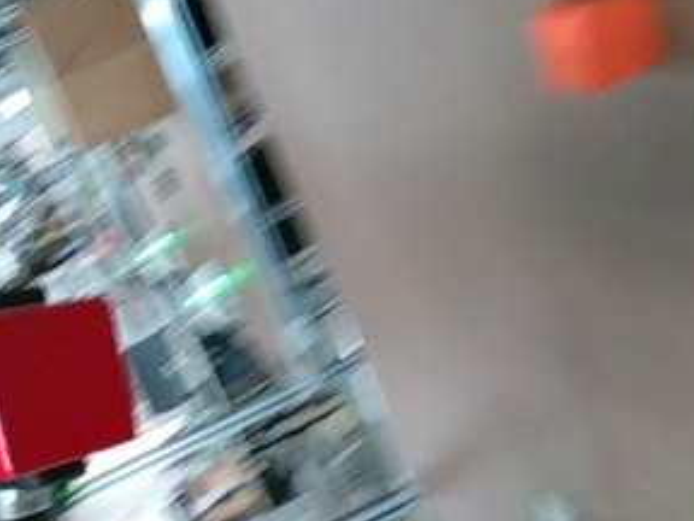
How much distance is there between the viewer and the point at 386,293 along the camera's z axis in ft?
4.415

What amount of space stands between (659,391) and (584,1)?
0.321m

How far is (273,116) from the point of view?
5.037ft

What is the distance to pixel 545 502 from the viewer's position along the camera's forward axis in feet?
3.592

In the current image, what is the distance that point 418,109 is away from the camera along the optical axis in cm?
97.9

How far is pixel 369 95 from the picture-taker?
42.85 inches

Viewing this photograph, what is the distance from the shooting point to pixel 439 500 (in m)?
1.561

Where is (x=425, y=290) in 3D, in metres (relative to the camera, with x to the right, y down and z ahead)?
(0.096, 0.041, 1.192)

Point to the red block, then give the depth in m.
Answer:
[20,387], 0.269 m

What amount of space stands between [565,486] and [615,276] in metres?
0.356

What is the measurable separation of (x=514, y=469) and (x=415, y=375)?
0.273m

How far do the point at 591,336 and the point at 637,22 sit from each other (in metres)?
0.314

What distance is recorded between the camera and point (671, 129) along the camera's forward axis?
2.030ft

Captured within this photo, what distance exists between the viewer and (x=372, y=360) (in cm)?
160.7

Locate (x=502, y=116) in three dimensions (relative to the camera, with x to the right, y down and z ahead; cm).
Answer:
(12.9, -11.8, 82.0)

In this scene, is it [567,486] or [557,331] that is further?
[567,486]
